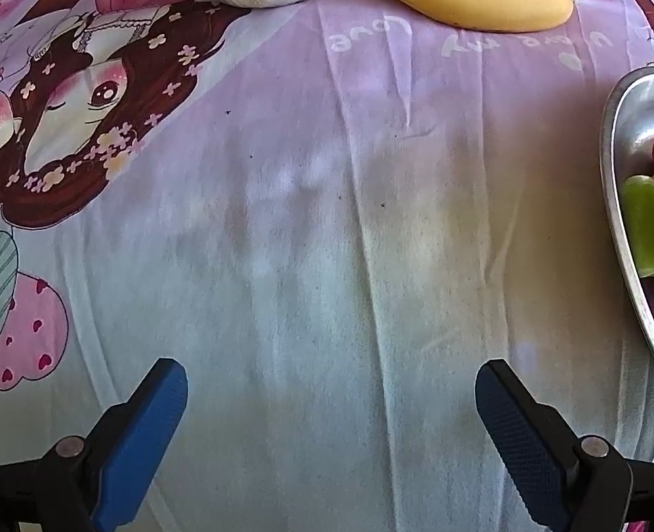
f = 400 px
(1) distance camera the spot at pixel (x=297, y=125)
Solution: 19.3 centimetres from the camera.
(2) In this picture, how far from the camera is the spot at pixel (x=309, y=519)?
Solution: 13.5 centimetres or so.
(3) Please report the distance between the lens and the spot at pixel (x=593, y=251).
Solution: 16.5 centimetres from the camera.
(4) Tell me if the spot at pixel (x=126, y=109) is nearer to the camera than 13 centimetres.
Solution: no
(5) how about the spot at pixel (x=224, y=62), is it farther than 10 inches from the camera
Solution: no
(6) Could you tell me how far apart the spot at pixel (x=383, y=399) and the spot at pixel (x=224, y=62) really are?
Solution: It's about 20.0 centimetres.
